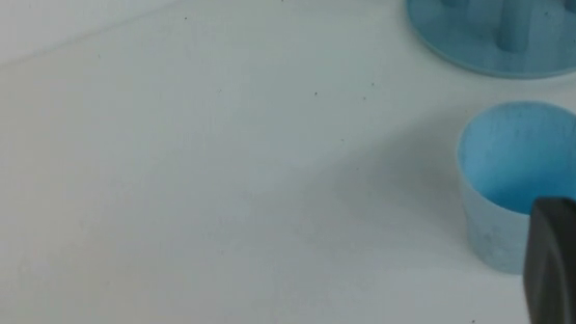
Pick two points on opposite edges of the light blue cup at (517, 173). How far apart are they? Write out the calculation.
True size: about 9.2 cm
Endpoints: (467, 227), (574, 115)
Size in the image = sqrt((574 - 467)^2 + (227 - 115)^2) = 155 px
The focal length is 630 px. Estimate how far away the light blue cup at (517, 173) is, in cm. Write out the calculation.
Distance from the camera = focal length * true size / size in the image = 630 * 9.2 / 155 = 37.4 cm
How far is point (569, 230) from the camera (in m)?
0.10
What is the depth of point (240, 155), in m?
0.50
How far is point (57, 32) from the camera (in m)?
0.60
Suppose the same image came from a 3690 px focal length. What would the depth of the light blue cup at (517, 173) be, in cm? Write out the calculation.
Distance from the camera = focal length * true size / size in the image = 3690 * 9.2 / 155 = 219.0 cm
